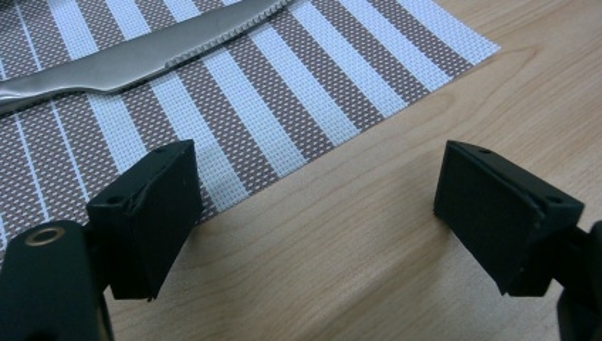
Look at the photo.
Checking: how far is pixel (283, 307) from my camera right now?
3.5 inches.
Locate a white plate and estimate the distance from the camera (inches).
Not in frame.
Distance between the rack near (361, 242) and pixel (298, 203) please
Not in this picture.
